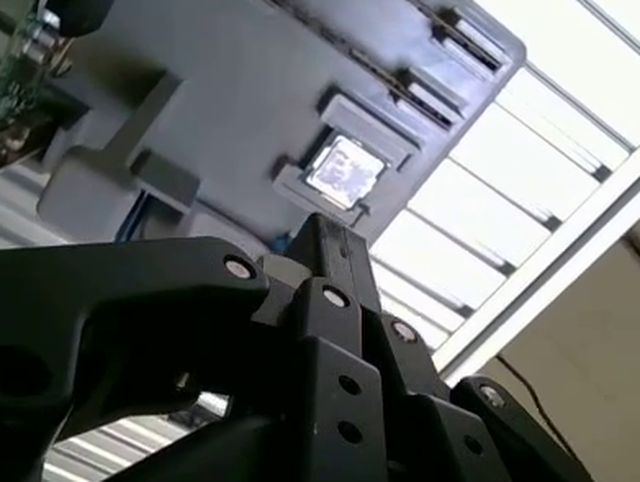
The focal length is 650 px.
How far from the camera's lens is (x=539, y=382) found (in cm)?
151.5

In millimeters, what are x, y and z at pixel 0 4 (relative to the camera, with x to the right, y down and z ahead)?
(-164, -122, 333)

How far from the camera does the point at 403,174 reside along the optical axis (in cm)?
36.7

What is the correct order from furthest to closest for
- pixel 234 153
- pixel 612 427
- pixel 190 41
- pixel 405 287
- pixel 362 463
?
pixel 612 427 > pixel 405 287 > pixel 234 153 > pixel 190 41 > pixel 362 463

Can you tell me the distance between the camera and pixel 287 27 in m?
0.333

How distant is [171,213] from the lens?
0.347 meters

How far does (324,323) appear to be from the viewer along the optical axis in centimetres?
10.9

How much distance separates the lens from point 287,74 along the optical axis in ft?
1.131

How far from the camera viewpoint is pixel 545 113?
36.5cm

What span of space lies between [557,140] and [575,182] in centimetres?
3.0

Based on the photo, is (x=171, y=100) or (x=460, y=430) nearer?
(x=460, y=430)

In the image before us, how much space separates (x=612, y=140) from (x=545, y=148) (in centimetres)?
3.8

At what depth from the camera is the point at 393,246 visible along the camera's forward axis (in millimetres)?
401

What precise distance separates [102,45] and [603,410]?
5.080 feet

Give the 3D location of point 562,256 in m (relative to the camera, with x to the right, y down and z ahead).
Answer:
(0.152, 0.010, 0.410)

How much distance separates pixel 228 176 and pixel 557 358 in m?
1.297

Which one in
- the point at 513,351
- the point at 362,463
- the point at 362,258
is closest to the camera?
the point at 362,463

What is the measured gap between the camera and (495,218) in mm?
395

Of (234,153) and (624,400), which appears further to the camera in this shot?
(624,400)

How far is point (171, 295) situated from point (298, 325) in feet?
0.076

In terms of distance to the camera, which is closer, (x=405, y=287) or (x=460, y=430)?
(x=460, y=430)

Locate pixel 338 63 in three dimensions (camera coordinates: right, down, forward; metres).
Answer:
(0.009, -0.092, 0.342)

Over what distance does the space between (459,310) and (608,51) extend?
0.176 meters
